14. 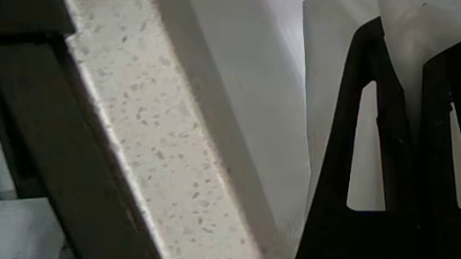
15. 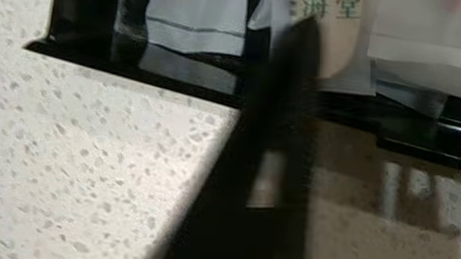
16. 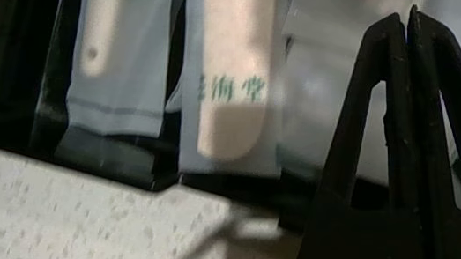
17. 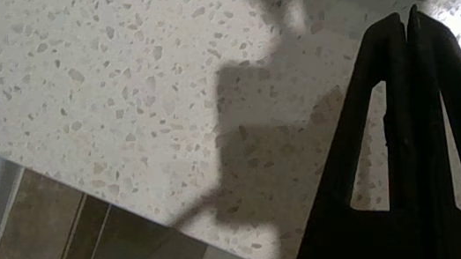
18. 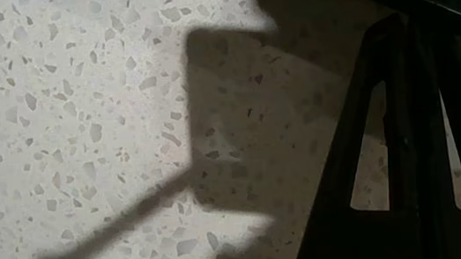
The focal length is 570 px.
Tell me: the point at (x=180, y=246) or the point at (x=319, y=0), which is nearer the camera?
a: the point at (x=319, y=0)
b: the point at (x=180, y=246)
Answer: a
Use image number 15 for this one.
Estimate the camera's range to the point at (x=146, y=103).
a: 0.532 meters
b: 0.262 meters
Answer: b
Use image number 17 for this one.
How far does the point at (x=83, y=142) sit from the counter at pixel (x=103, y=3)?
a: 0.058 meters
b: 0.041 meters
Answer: a
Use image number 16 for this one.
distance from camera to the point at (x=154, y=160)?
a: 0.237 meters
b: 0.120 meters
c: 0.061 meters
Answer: a
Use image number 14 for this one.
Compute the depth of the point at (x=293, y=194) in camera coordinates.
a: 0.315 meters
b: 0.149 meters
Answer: a
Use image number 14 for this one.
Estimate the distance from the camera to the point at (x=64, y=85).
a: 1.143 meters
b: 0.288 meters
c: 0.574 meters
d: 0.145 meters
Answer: b
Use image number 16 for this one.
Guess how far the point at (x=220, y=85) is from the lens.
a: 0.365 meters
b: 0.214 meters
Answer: b
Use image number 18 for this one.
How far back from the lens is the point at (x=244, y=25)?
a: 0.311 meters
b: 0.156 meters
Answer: b
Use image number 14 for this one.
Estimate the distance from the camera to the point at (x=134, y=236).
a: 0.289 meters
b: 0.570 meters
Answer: a
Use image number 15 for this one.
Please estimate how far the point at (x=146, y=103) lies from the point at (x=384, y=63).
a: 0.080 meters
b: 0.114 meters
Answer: b
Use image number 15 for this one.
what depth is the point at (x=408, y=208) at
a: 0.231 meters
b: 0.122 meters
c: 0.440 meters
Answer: a
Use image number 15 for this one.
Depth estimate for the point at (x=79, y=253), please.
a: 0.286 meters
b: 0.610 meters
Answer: a
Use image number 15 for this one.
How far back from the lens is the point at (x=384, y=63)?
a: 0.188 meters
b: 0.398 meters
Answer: a
